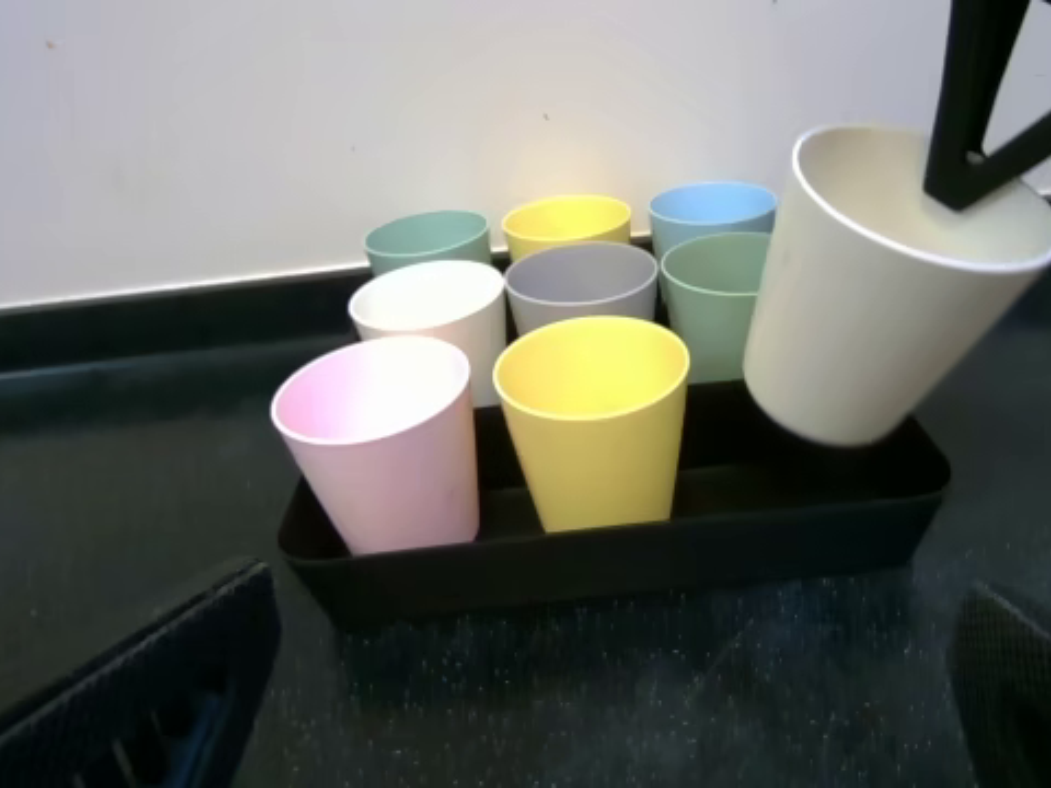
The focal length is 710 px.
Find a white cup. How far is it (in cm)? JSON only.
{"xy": [894, 274], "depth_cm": 17.9}
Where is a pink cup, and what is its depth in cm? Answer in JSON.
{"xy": [368, 408], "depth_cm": 29.8}
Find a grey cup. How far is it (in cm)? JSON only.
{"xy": [579, 281], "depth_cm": 37.8}
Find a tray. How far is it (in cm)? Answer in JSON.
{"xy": [841, 524], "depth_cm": 26.1}
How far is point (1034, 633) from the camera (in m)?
0.074
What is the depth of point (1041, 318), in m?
0.440
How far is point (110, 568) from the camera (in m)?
0.331
